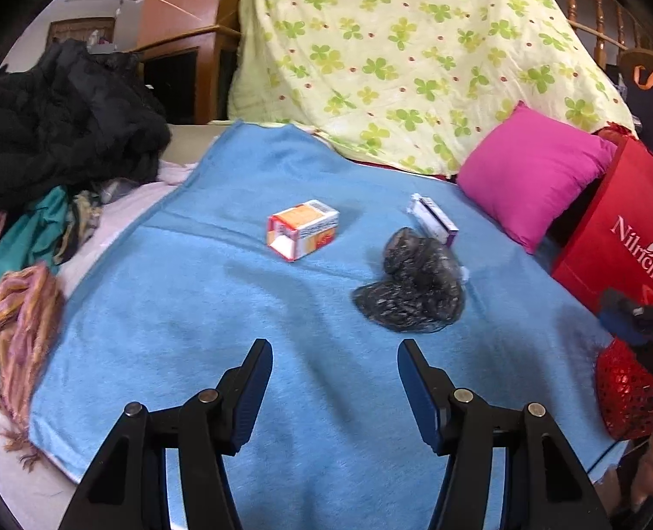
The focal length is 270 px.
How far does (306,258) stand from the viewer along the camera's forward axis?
339mm

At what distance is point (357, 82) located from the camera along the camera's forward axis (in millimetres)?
806

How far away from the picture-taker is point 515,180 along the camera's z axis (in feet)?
1.521

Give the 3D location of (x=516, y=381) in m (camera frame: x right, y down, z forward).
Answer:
(0.203, 0.122, 0.209)

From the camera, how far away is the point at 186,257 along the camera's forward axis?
30.7cm

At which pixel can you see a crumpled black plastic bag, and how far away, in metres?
(408, 288), 0.266 metres

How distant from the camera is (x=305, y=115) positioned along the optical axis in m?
0.805

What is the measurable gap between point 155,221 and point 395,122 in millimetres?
827

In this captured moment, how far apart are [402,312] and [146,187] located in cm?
60.1

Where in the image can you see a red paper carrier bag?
(614,239)

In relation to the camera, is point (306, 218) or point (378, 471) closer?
point (378, 471)

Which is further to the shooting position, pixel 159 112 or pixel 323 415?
pixel 159 112

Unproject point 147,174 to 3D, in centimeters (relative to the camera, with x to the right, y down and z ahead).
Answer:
(-43.5, -22.4, 51.2)

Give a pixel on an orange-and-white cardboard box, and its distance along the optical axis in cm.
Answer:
(303, 230), 31.3 cm

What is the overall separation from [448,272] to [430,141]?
2.573 ft

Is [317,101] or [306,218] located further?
[317,101]

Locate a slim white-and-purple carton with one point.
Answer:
[433, 217]

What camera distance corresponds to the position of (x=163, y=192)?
466 mm

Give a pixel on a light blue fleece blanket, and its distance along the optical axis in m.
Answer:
(256, 326), 0.240 m

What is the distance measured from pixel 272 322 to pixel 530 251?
20.80 inches

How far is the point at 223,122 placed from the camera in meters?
0.757

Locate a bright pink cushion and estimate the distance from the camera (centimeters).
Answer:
(528, 174), 43.3 centimeters

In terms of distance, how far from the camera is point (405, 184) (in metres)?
0.618
